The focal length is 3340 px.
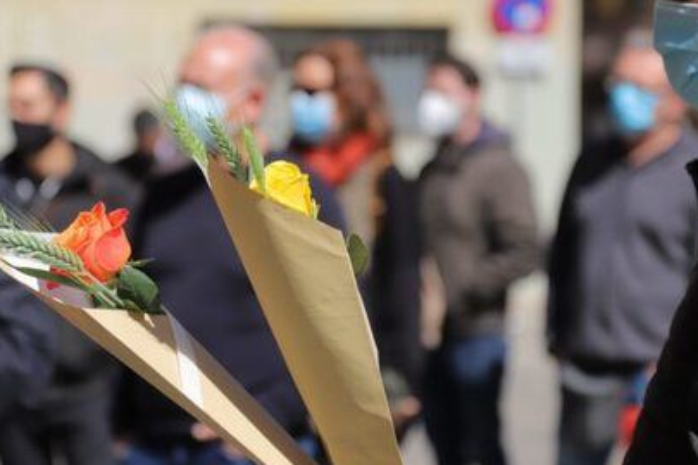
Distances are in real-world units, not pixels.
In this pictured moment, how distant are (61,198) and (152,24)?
64.7 feet

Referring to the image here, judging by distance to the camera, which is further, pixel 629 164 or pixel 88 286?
pixel 629 164

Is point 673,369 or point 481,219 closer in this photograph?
point 673,369

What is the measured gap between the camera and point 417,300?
1191cm

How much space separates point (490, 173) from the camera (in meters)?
13.4

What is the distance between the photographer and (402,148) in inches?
1261

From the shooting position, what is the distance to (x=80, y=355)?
1150 cm

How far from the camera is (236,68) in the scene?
904 centimetres

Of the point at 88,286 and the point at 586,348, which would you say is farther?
the point at 586,348

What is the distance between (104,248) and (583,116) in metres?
36.1

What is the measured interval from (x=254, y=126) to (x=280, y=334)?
182 inches

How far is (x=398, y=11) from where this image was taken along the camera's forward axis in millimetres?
32457

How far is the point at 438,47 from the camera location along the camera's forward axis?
32.9m

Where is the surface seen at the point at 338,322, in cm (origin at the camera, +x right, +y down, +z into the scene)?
(-1, 11, 401)

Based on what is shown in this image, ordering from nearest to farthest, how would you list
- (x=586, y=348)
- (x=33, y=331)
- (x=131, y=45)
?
(x=33, y=331) < (x=586, y=348) < (x=131, y=45)

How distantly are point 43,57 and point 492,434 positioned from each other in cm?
1867

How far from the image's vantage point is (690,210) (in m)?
11.5

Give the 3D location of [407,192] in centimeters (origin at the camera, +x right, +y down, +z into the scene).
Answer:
(22, -15, 1230)

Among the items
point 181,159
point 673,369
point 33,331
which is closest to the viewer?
point 673,369

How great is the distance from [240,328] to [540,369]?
17.3 metres

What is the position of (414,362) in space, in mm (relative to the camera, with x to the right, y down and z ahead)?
(235, 468, 11994)

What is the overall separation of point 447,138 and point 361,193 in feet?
5.39

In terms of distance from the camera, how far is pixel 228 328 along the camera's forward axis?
8.50 metres
